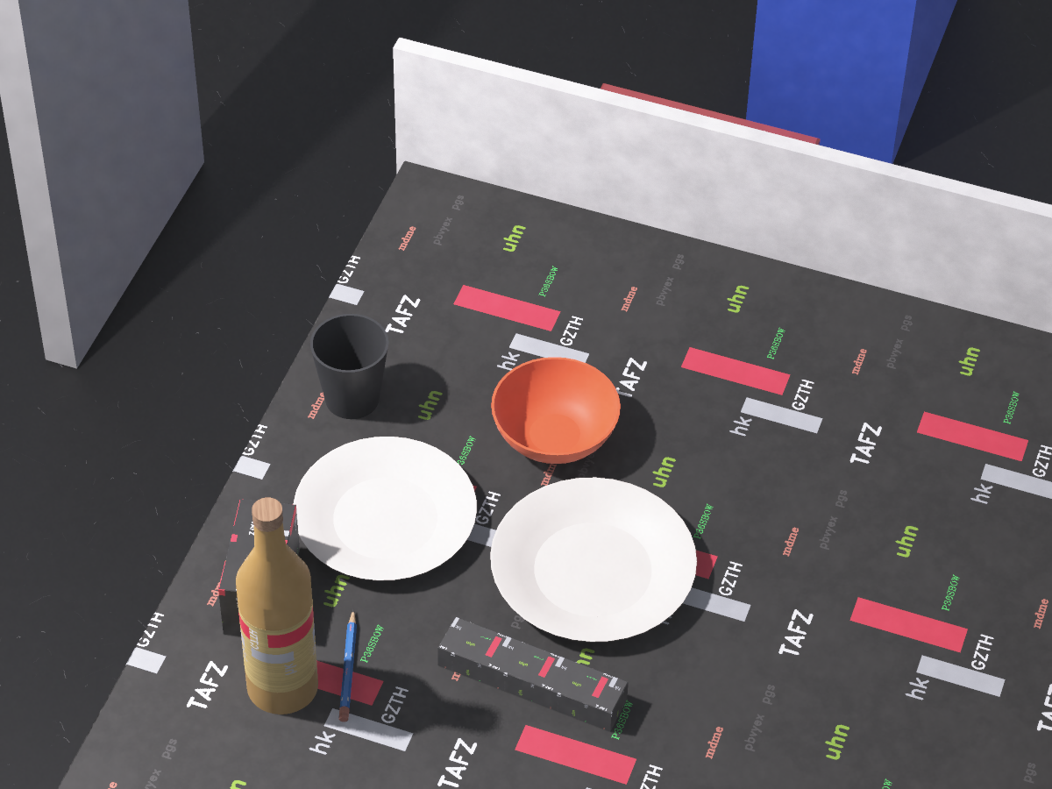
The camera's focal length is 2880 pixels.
**Question:** Is the box located at (532, 673) nearer to the camera than the surface at (286, 357), or the other way round?
**Answer:** box located at (532, 673)

**Question:** Work out how far the plate located at (593, 559) is from the camera's viewpoint. (Unit: m) Number only.
**Answer:** 3.18

**Question:** Can you tell how far the bottle located at (276, 617) is from the camera in m? Number only.
**Answer:** 2.92

**Question:** Roughly how far is the plate located at (593, 559) from the bottle located at (276, 617) in the actual scene in m? Number only.
**Answer:** 0.42

**Question:** Quick sanity check: the bowl located at (555, 409) more than 5.4 metres out from the camera?
**Answer:** No

**Question:** Along the viewing direction, how far away is the surface at (566, 512) in m? Number only.
**Answer:** 3.22

**Question:** What is the distance between the camera and the surface at (644, 498) in m? Number only.
**Answer:** 3.22

